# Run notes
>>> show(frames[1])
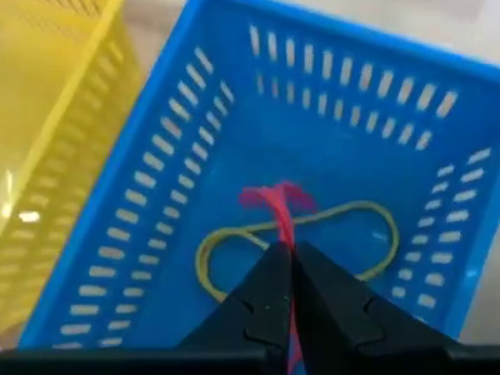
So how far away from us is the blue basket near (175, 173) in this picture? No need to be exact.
~16 centimetres.
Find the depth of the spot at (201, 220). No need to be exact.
~18 centimetres.
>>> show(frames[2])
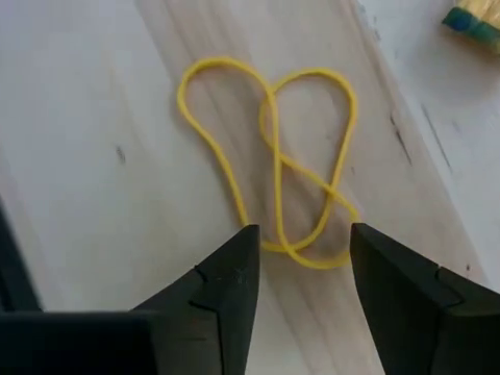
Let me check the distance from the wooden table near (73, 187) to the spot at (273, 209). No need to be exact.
~7 centimetres.
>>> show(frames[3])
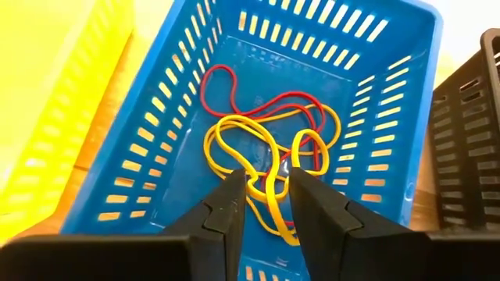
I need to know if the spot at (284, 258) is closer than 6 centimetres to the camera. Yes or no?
No.
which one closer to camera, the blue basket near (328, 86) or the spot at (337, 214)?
The spot at (337, 214).
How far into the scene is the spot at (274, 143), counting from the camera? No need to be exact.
~14 centimetres.
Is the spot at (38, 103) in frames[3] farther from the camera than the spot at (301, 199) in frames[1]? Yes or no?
No.
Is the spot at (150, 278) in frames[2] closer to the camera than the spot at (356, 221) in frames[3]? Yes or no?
No.
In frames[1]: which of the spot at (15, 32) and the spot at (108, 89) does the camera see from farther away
The spot at (15, 32).
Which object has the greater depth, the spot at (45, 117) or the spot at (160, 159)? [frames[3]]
The spot at (160, 159).
